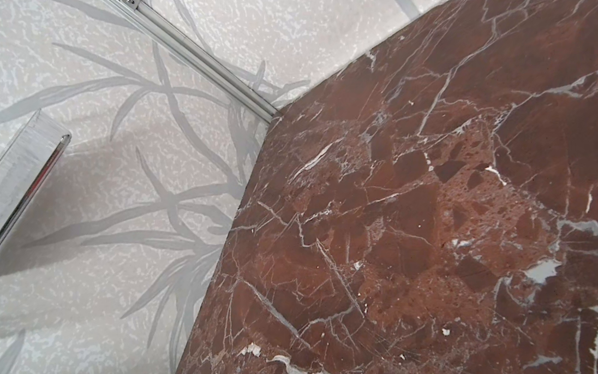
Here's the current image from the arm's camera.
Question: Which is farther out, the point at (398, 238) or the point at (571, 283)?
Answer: The point at (398, 238)

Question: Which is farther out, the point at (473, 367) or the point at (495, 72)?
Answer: The point at (495, 72)

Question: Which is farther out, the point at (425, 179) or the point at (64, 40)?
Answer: The point at (64, 40)

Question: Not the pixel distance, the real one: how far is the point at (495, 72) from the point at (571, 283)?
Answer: 219 millimetres

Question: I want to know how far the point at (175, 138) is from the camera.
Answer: 757 millimetres

